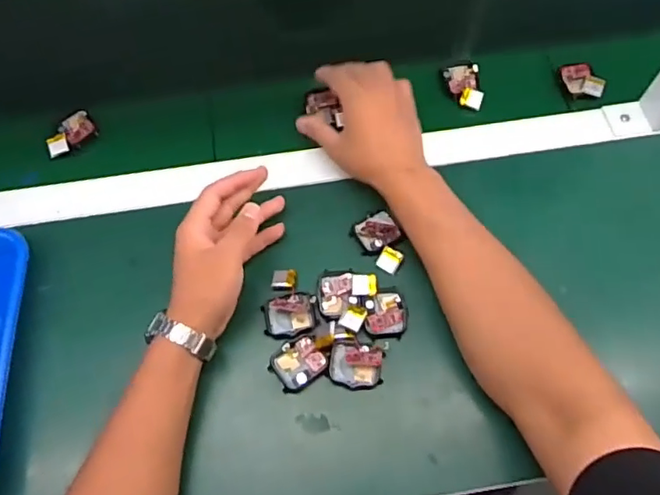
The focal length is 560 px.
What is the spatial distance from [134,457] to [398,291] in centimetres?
25.2

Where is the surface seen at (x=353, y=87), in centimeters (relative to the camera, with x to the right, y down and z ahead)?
(2.1, -14.6, 51.2)

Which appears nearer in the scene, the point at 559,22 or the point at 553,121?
the point at 553,121

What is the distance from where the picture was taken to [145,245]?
0.54 meters

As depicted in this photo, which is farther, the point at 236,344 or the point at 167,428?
the point at 236,344

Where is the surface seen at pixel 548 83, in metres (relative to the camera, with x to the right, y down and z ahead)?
(0.238, -0.179, 0.609)

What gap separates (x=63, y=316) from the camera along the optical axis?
506 mm

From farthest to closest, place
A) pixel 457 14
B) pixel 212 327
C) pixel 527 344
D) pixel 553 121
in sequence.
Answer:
pixel 457 14 → pixel 553 121 → pixel 212 327 → pixel 527 344

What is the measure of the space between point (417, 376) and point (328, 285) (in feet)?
0.36

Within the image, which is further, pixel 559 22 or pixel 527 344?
pixel 559 22

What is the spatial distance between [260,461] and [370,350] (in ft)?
0.41

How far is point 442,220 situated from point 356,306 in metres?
0.10

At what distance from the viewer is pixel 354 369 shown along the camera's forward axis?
47.3 centimetres

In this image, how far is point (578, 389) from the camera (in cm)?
38.7

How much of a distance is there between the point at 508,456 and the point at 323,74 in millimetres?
376

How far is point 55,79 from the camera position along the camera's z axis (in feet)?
2.17

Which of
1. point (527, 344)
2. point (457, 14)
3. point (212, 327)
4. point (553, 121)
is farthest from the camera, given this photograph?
point (457, 14)

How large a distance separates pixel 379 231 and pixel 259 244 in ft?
0.36

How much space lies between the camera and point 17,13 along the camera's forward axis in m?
0.65

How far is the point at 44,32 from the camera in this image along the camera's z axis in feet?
2.17

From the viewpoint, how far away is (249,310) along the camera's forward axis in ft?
1.63

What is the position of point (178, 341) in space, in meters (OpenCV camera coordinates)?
(-0.117, 0.072, 0.433)

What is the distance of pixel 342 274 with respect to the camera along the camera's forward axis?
1.645ft
